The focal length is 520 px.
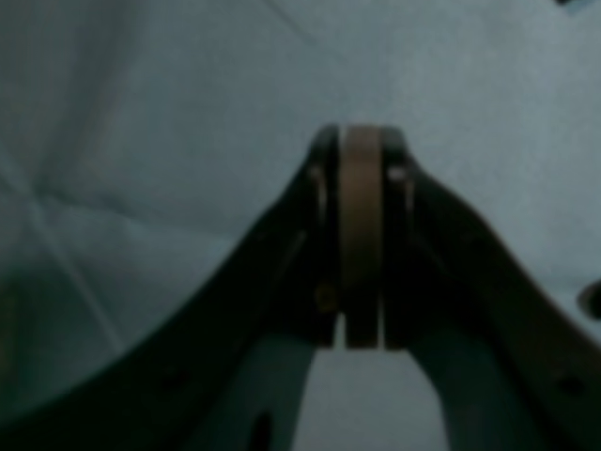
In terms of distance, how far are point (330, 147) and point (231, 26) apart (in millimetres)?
147

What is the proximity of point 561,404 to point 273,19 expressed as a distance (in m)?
0.21

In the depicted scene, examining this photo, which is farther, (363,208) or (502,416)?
(363,208)

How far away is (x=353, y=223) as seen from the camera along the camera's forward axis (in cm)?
9.4

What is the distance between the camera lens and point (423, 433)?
220 mm

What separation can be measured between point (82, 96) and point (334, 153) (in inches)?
6.17

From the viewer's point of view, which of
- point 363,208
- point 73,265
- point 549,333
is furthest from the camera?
point 73,265

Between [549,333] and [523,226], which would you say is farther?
[523,226]

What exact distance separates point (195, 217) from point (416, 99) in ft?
0.36

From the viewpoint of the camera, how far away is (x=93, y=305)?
21.4 centimetres

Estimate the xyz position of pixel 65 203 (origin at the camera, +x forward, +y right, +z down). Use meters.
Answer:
(0.215, -0.090, -0.009)

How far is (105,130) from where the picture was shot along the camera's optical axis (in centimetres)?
21.8

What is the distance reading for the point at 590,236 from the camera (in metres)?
0.23

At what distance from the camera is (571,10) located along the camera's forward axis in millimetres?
234

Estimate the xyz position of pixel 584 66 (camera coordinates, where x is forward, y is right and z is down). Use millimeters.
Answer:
(233, 140, -79)

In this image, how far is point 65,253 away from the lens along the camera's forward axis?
0.21 metres

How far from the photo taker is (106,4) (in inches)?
8.66

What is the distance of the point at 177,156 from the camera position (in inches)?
8.63

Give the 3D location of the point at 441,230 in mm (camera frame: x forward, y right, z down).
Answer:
(82, 23, 1)

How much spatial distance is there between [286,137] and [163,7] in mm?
75

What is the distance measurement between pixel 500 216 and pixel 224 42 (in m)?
0.14

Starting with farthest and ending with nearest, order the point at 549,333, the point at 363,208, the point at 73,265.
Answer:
1. the point at 73,265
2. the point at 363,208
3. the point at 549,333
